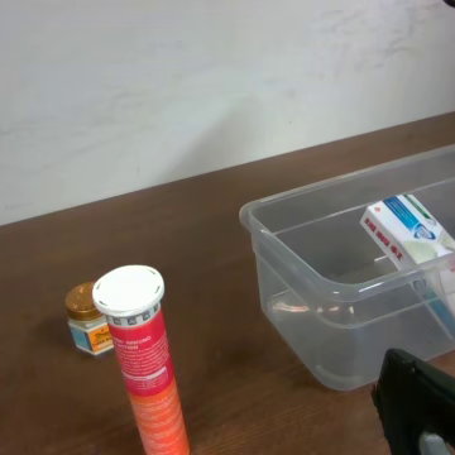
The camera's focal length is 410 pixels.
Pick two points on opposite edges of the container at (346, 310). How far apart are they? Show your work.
True size ≈ 15.9 cm
Opposite edges: (395, 161), (450, 349)
Size in pixels = sqrt((450 - 395)^2 + (349 - 161)^2) = 196 px
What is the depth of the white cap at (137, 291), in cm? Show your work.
True size ≈ 3.3 cm
Opposite edges: (92, 291), (163, 291)
Size in pixels = 163 - 92 = 71 px
Depth = focal length * true size / size in pixels = 410 * 3.3 / 71 = 19.1 cm
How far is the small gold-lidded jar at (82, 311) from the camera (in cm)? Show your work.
True size ≈ 6.0 cm
Opposite edges: (74, 287), (98, 354)
Size in pixels = sqrt((98 - 74)^2 + (354 - 287)^2) = 71 px
Depth = focal length * true size / size in pixels = 410 * 6.0 / 71 = 34.6 cm
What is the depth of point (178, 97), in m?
0.606
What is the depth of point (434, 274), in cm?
25.3
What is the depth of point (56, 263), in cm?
49.2
